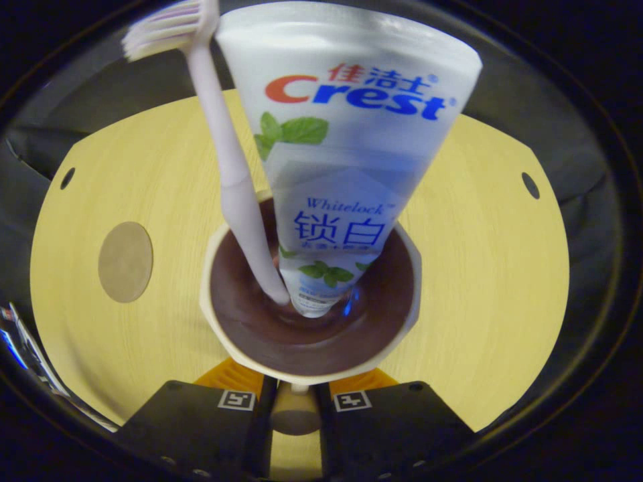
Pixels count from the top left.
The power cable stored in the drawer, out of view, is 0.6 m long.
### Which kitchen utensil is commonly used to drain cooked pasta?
A colander

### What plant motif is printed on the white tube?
The tube is decorated with green leaves that resemble mint.

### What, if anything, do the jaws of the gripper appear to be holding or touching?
The jaws appear to be closed around the handle of the cup.

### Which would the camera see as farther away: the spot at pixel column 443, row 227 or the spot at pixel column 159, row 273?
spot at pixel column 443, row 227

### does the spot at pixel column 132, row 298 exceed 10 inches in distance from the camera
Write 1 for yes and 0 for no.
0

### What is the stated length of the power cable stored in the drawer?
0.6 m

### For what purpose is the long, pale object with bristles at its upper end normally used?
It is a toothbrush, which is normally used for cleaning teeth.

